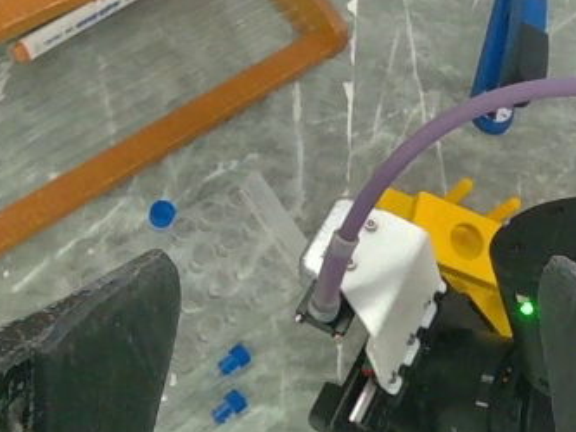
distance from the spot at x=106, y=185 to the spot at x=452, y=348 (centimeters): 22.5
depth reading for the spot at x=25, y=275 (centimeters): 44.7
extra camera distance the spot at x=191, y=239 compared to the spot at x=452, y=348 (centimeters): 13.1
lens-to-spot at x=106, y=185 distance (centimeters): 45.2
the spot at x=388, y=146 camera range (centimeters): 53.7
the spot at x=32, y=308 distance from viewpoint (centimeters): 44.2
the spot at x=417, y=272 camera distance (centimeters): 32.4
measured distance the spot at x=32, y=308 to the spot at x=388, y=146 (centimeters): 25.6
